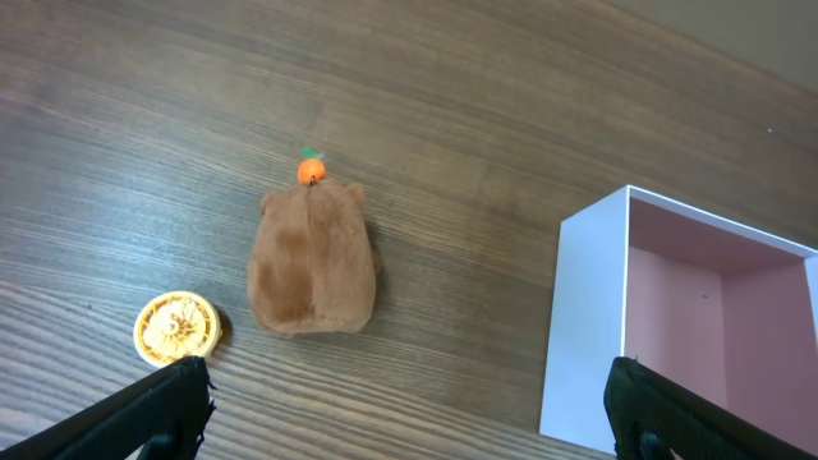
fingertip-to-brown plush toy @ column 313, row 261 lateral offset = left: 5.9 centimetres
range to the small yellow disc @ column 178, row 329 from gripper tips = 23.7 centimetres
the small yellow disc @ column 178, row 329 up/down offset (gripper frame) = down: 10.7 centimetres
